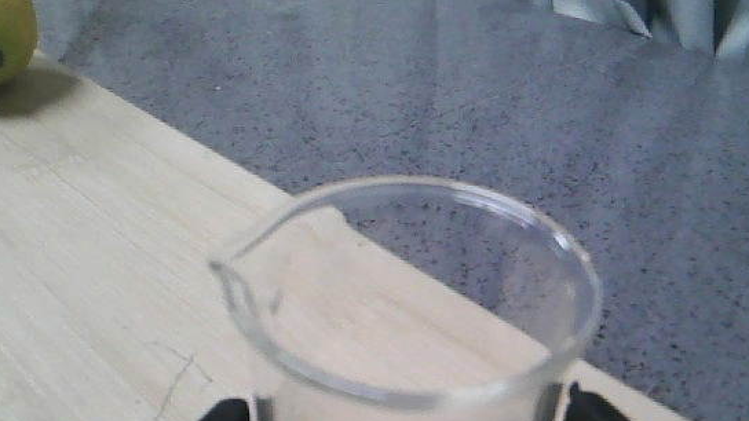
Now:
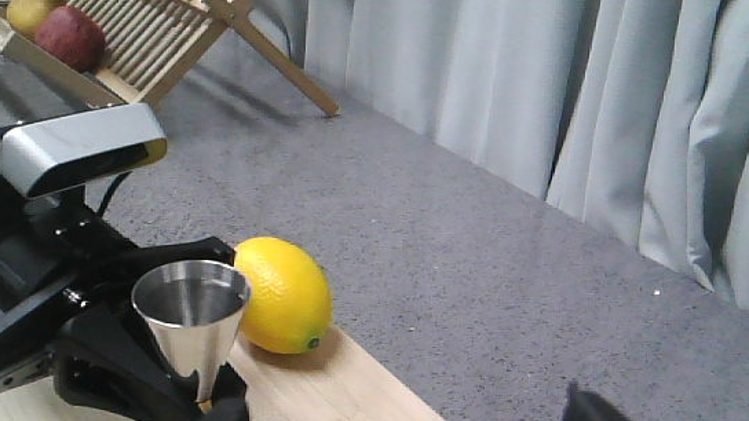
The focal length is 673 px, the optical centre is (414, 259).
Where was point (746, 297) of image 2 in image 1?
[694, 30]
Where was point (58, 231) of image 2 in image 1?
moved
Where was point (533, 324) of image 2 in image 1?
[402, 76]
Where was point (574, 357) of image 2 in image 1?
[459, 104]
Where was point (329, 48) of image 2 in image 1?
out of view
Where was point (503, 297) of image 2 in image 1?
[362, 56]
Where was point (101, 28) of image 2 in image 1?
out of view
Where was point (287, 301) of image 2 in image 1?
out of view
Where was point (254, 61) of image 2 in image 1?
out of view
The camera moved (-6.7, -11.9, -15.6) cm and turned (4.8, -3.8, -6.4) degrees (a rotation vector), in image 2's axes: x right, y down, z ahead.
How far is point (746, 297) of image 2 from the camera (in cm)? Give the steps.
Same point in image 1: (694, 30)
Lens distortion: small
With the camera's turn undone = (694, 30) rotated by (-4.8, 3.8, 6.4) degrees = (762, 120)
Shift in y = 120 − 297 = -177 px
Pixels from centre = 120 − 259 = -139 px
Depth = (focal length × move down − pixels from centre × move ahead) ÷ shift = (673 × (-11.9) − (-139) × (-15.6)) ÷ (-177) = (-8008.7 − 2168.4) ÷ (-177) = -10177.1 ÷ (-177) = 57.5 cm
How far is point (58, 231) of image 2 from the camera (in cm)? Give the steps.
Same point in image 1: it moved, so can't triangulate
Depth by eye ≈ 30.9 cm
